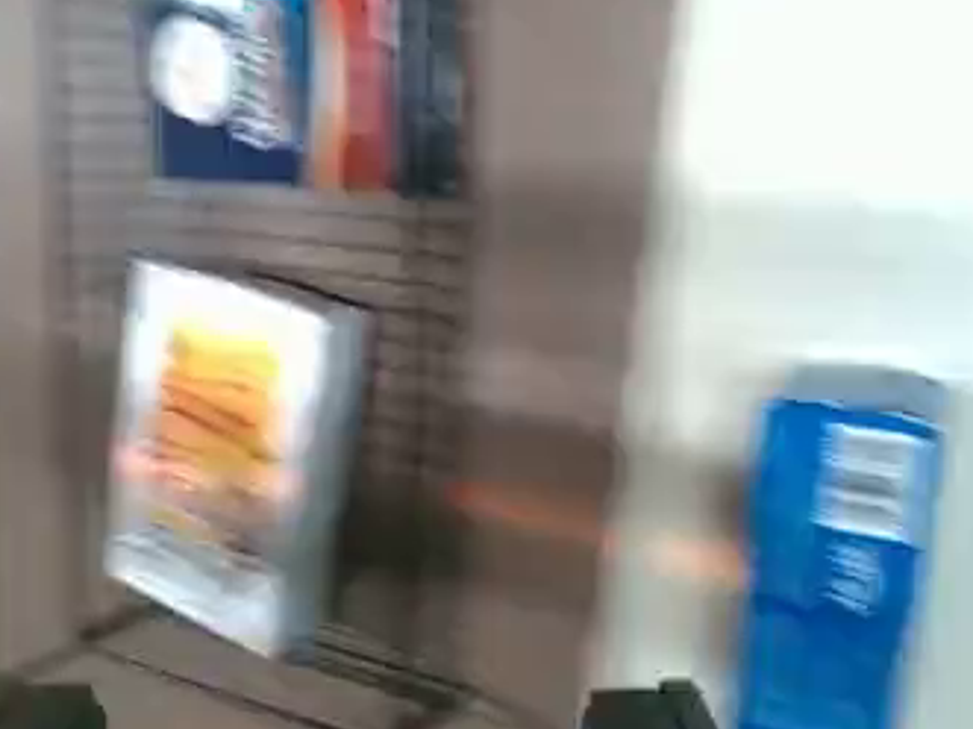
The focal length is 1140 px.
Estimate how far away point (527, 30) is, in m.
0.444
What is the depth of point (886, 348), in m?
0.398
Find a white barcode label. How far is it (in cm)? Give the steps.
Location: (868, 465)
Endpoints: (863, 534), (876, 429)
Apparent size = sqrt((876 - 863)^2 + (534 - 429)^2) = 106 px
Actual size: about 3.4 cm
Depth = focal length * actual size / apparent size = 1140 * 3.4 / 106 = 36.6 cm
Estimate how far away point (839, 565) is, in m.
0.359
